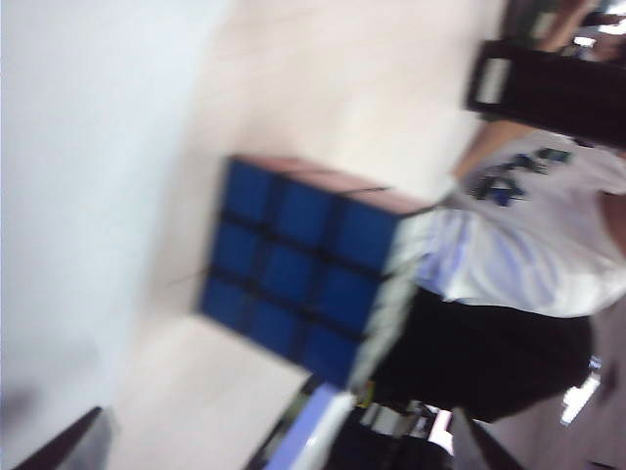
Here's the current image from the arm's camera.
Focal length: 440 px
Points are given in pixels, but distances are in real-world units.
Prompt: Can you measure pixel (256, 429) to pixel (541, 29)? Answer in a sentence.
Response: Between pixel (256, 429) and pixel (541, 29), the distance is 546 millimeters.

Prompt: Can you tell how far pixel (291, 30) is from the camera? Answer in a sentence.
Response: By my estimate, pixel (291, 30) is 143 millimeters from the camera.

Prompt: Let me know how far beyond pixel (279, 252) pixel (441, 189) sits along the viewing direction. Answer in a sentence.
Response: Compared with pixel (279, 252), pixel (441, 189) is farther from the lens by 500 millimeters.

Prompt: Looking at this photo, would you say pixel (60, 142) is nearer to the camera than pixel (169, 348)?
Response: Yes.

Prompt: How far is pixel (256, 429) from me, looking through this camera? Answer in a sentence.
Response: By my estimate, pixel (256, 429) is 259 millimeters from the camera.

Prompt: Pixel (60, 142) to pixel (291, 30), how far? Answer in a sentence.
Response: Measured point to point, pixel (60, 142) and pixel (291, 30) are 86 millimeters apart.

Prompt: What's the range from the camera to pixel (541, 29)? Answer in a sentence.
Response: Seen from the camera, pixel (541, 29) lies at a depth of 536 millimeters.

